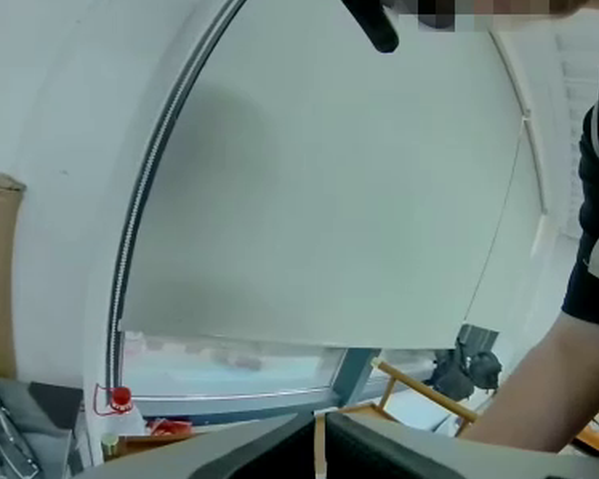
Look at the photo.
Q: Where along the depth axis is pixel (301, 285), counting from the camera? Measure in metres.
A: 0.605
Q: What depth would a depth sensor at the camera report for pixel (417, 154)? Measure in metres.
A: 0.724
Q: Report the depth value at pixel (157, 422). Measure in metres.
A: 0.512
Q: Give the depth of pixel (301, 358) relative to the camera. Measure in metres.
A: 0.958
Q: Estimate how far from the lens pixel (257, 388) is. Measure in metres.
A: 0.803
Q: Which is the far one, pixel (441, 420) or pixel (172, 298)?
A: pixel (441, 420)
